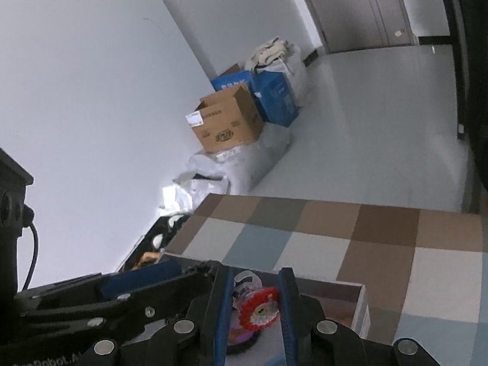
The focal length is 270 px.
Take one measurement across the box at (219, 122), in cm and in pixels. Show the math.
Physical span ≈ 28.9 cm
Opposite edges: (196, 134), (256, 106)
Span in the image = sqrt((256 - 196)^2 + (134 - 106)^2) = 66 px
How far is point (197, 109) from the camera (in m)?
1.156
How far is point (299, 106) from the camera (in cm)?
144.1
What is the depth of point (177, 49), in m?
1.054
